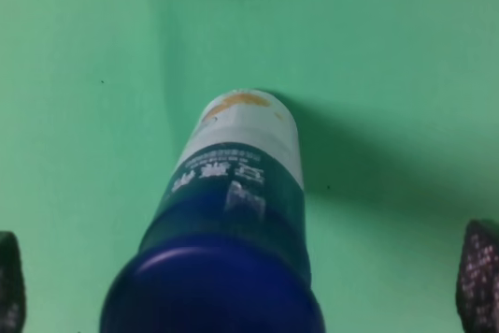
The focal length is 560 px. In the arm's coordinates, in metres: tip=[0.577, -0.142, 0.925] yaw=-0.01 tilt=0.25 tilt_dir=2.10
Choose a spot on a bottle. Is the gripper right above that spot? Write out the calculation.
Bottle: pixel (220, 263)
Spot straight below the gripper: (232, 256)
Error right in the picture ≈ -0.002 m
Error up in the picture ≈ 0.000 m
Picture right, in the arm's axes = (cos(yaw), sin(yaw)) = (cos(-0.01), sin(-0.01)) = (1.000, -0.010)
Picture up, in the arm's axes = (-sin(yaw), cos(yaw)) = (0.010, 1.000)
Move = error right * picture right + error up * picture up = -0.002 * (1.000, -0.010) + 0.000 * (0.010, 1.000) = (-0.002, 0.000) m
New position = tip + move = (0.577, -0.142) + (-0.002, 0.000) = (0.575, -0.142) m
Length of the move = sqrt((-0.002)^2 + 0.000^2) = 0.002 m
Lined up (within 0.02 m)? 0.002 < 0.02, so yes
